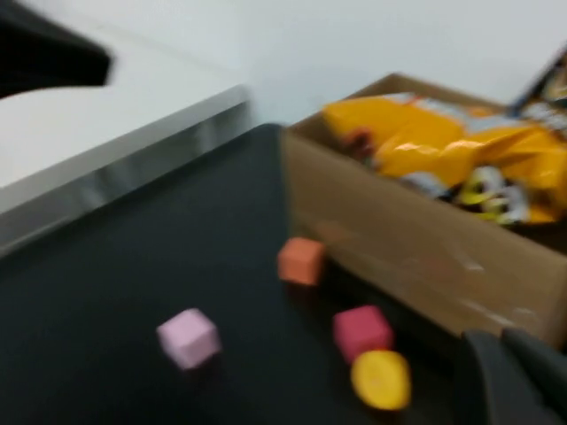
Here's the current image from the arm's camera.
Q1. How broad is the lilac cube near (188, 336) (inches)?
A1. 2.0 inches

